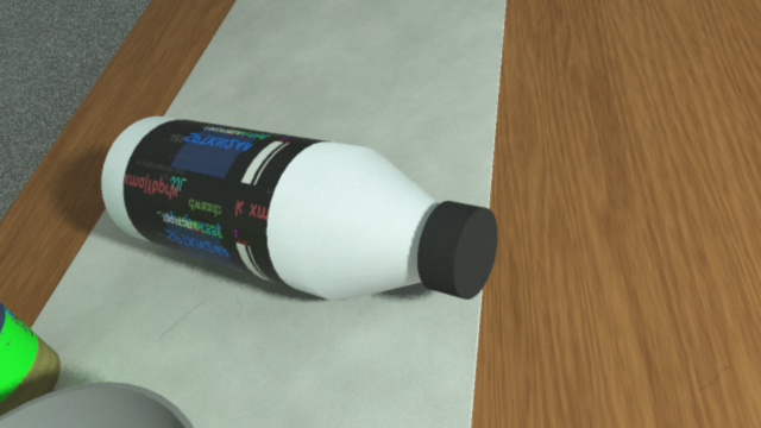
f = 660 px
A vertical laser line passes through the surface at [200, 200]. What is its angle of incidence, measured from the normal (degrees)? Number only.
44
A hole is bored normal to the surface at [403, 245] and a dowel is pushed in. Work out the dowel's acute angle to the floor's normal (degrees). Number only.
52
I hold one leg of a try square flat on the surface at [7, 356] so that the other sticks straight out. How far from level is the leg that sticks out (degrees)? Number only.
0
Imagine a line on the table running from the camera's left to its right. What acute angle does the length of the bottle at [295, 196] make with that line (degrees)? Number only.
31
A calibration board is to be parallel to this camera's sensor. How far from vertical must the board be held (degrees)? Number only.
41
